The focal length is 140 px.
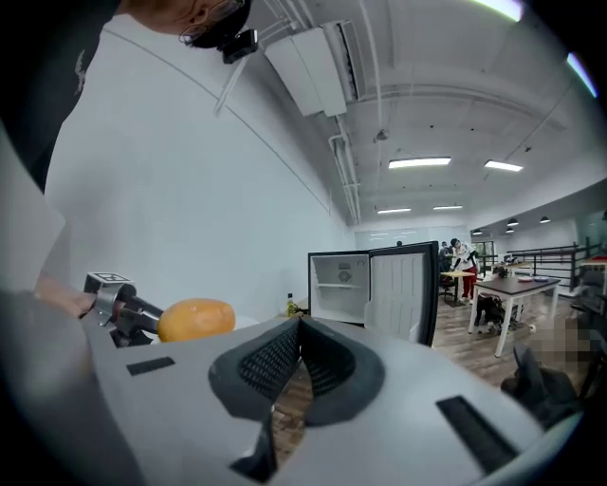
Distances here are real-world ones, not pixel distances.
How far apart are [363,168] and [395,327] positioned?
3.589m

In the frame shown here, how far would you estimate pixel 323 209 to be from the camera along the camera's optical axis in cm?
236.8

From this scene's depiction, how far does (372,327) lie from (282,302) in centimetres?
69.8

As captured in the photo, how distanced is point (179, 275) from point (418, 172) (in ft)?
14.769

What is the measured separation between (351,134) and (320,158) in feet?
2.515

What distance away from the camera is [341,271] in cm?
100.7

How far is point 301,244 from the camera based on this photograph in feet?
4.861

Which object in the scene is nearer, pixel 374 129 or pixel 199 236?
pixel 199 236

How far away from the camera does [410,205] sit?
415.2cm

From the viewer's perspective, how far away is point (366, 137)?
7.324ft

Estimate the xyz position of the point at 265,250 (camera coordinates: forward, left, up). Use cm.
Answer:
(96.5, 26.8, -5.0)

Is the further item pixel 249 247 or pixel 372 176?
pixel 372 176

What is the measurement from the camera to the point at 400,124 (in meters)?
1.770

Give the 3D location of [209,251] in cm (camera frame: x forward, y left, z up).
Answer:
(59.6, 44.1, -3.8)

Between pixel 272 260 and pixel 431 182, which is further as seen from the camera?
pixel 431 182

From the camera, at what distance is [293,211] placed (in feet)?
4.596

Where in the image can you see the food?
[196, 319]

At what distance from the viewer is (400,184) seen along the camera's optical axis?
133.60 inches
